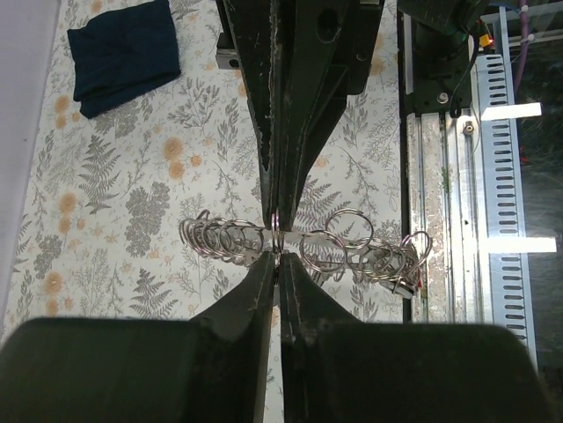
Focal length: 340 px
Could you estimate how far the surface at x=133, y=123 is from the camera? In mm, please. 618 mm
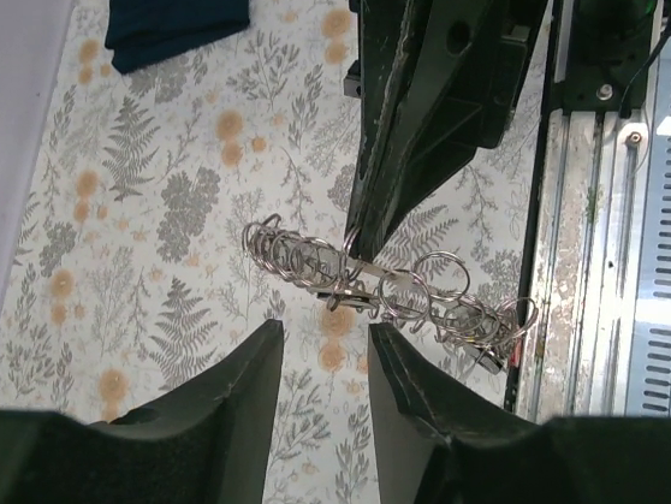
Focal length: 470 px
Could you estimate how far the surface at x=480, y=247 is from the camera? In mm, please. 472 mm
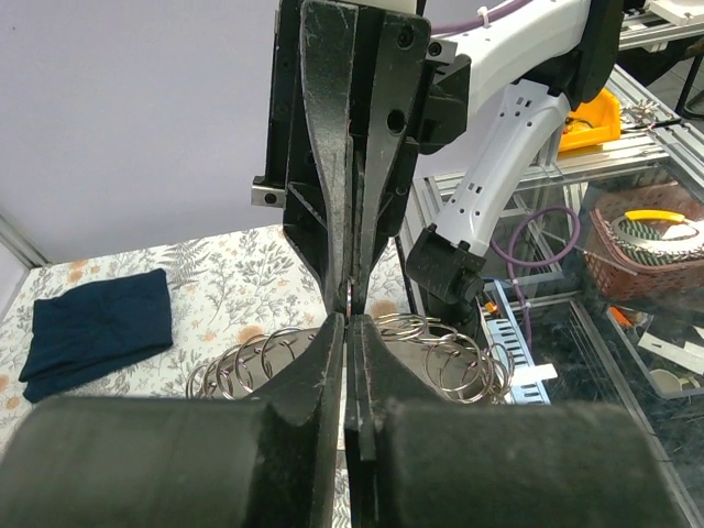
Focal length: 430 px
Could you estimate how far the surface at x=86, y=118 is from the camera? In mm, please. 674 mm
